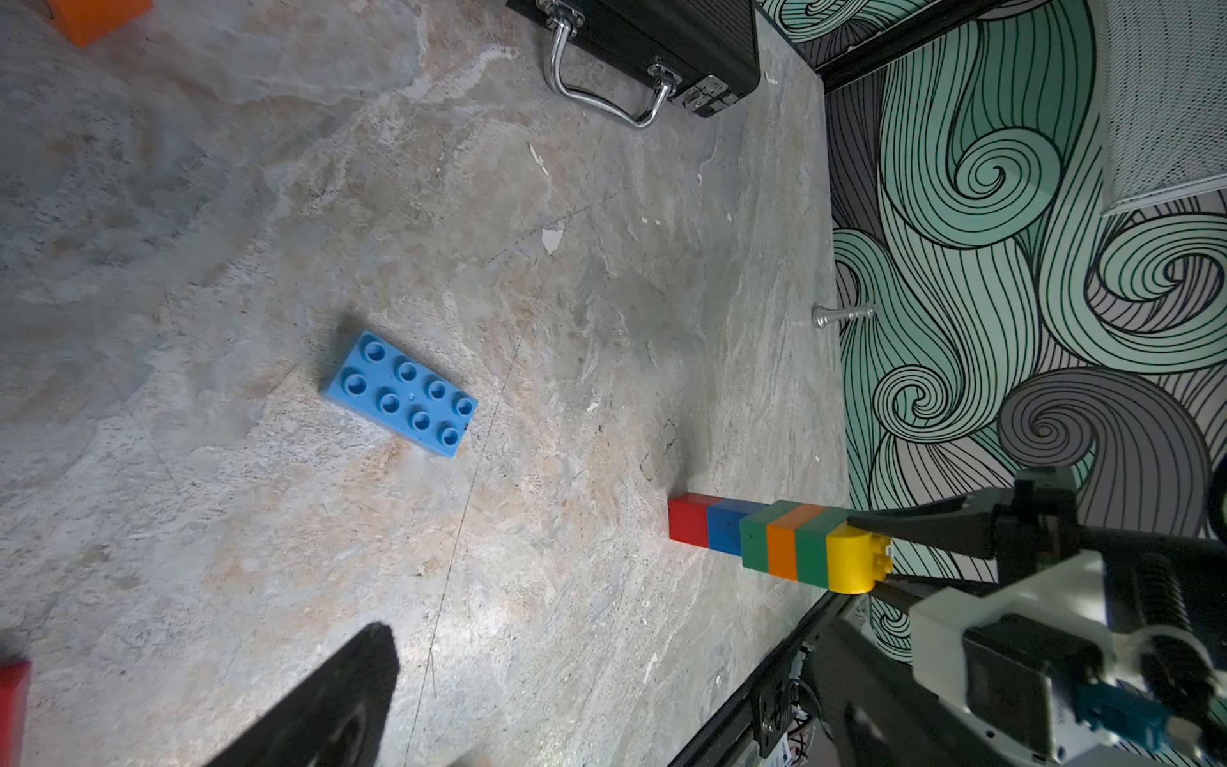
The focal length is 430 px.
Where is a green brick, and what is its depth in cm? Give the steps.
Position in the image: (756, 523)
Edges: (744, 567), (775, 502)
Apparent size = sqrt((775 - 744)^2 + (567 - 502)^2) = 72 px
Physical size ≈ 4.9 cm
Distance = focal length * physical size / apparent size = 430 * 4.9 / 72 = 29.3 cm
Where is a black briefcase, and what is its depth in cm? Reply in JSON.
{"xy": [684, 46], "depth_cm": 32.1}
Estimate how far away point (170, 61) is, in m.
0.168
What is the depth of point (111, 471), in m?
0.154
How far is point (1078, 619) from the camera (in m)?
0.157
